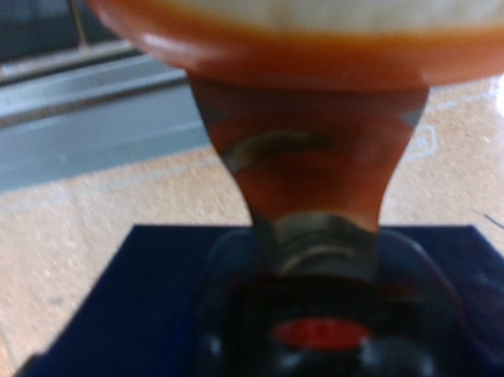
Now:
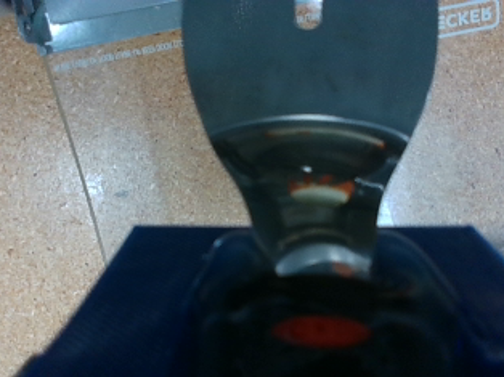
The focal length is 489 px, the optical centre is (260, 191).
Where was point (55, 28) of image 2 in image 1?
out of view
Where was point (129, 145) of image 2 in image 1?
[59, 250]
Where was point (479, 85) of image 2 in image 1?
[427, 175]
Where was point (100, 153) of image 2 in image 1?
[30, 260]
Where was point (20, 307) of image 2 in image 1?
out of view
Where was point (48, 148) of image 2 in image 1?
out of view
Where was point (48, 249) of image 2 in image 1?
out of view
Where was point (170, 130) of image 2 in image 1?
[105, 233]
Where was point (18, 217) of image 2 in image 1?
out of view
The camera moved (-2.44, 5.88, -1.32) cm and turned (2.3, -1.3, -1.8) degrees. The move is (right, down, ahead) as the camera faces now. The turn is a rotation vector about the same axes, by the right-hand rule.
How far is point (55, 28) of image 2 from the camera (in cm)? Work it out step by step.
Match in image 1: out of view, so can't triangulate
Depth by eye ≈ 17.8 cm
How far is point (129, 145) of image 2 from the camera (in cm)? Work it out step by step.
Match in image 1: (59, 250)
Lens distortion: small
With the camera's turn undone = (59, 250) rotated by (-2.3, 1.3, 1.8) degrees = (69, 263)
Shift in y = 263 - 145 = 118 px
Pixels from centre = 263 - 191 = 72 px
Depth = (focal length * move down - pixels from centre * move ahead) / shift = (489 * 5.88 - 72 * (-1.32)) / 118 = (2875.32 - (-95.04)) / 118 = 2970.36 / 118 = 25.2 cm
